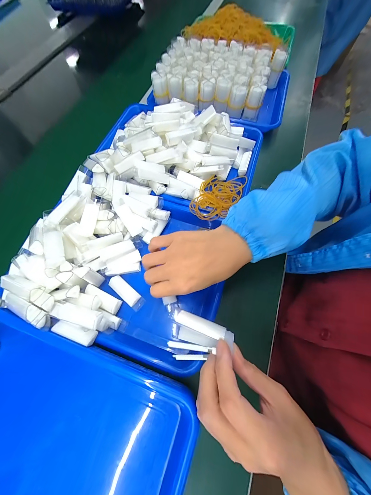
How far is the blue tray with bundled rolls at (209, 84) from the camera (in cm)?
46.9
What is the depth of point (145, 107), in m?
0.336
